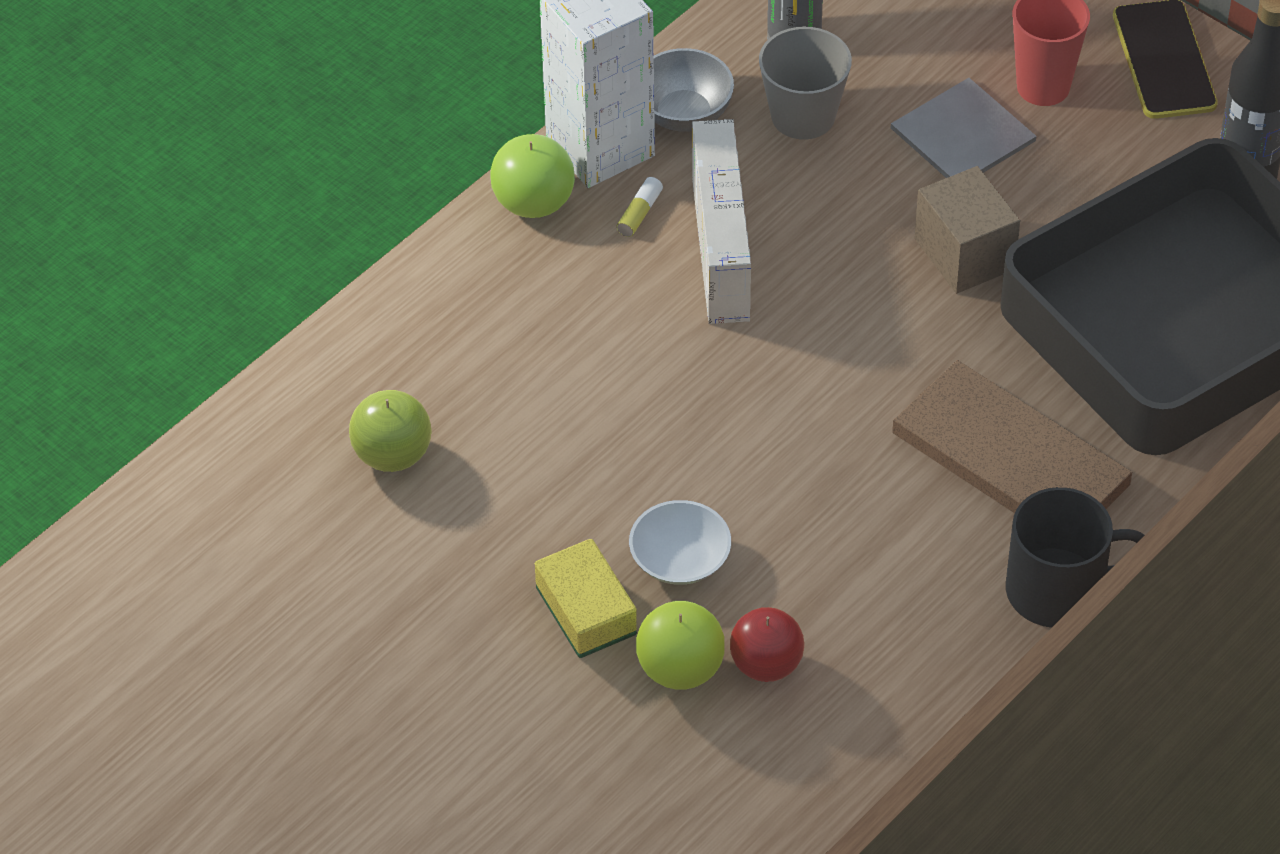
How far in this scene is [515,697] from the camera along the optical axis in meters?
3.13

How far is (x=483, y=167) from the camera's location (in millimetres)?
4776

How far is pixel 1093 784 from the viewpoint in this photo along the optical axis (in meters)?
3.27

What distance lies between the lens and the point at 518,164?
11.213 ft

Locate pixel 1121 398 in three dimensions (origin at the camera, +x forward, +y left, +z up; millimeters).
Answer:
(3260, -432, 26)

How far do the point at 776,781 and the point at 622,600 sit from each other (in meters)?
0.21

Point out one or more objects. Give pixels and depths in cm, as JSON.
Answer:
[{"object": "battery", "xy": [639, 206], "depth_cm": 345.3}, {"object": "mug", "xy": [1058, 552], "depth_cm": 321.2}]

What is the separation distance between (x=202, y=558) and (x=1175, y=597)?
856 mm

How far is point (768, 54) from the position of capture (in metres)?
3.51

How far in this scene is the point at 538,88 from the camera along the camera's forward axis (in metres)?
4.86

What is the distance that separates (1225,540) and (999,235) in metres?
0.38

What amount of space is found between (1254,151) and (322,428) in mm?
914

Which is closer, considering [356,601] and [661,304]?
[356,601]

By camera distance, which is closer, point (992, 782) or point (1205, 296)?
point (992, 782)

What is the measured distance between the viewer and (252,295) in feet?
15.23

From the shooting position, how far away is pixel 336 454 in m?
3.29

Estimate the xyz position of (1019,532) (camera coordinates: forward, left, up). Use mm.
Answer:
(3167, -330, -92)

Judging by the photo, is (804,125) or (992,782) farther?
(804,125)
